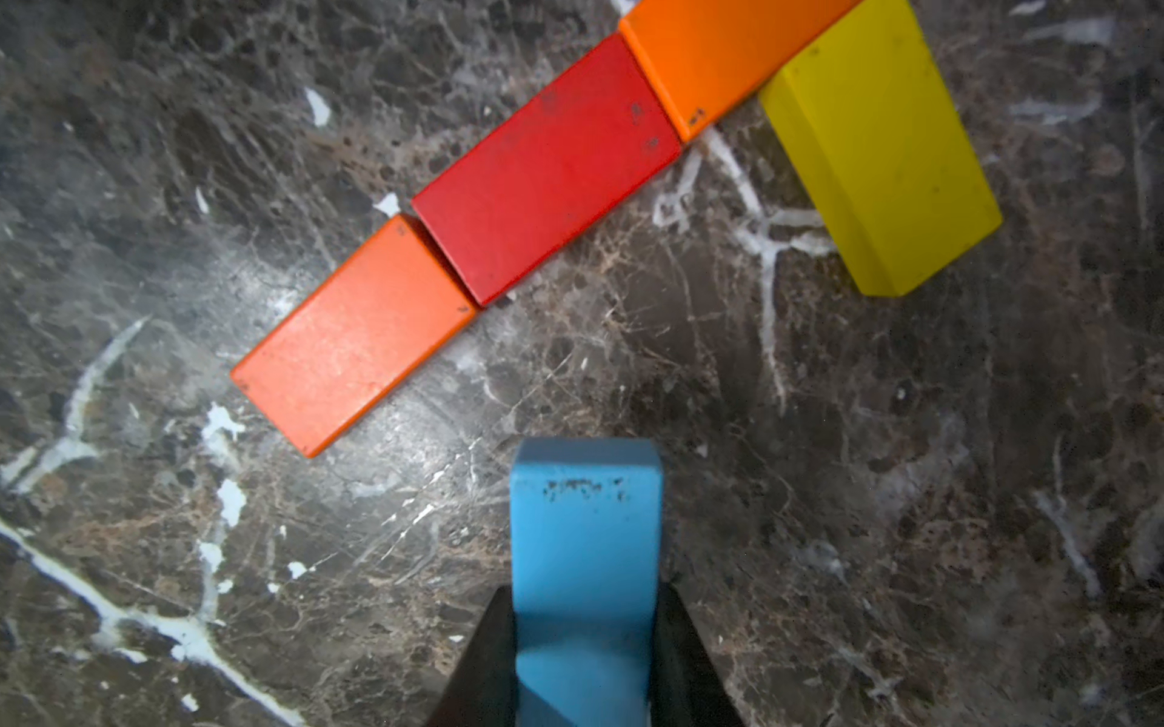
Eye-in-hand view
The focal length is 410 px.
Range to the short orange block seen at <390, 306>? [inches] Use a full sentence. The short orange block seen at <390, 306> has a depth from the camera of 4.0 inches.
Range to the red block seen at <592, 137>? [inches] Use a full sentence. The red block seen at <592, 137> has a depth from the camera of 3.8 inches.
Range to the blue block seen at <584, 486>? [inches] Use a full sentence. The blue block seen at <584, 486> has a depth from the camera of 3.0 inches.
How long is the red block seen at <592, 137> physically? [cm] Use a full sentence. The length of the red block seen at <592, 137> is about 6.0 centimeters.
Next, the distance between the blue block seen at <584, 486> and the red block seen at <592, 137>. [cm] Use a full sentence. The Euclidean distance from the blue block seen at <584, 486> to the red block seen at <592, 137> measures 7.4 centimeters.
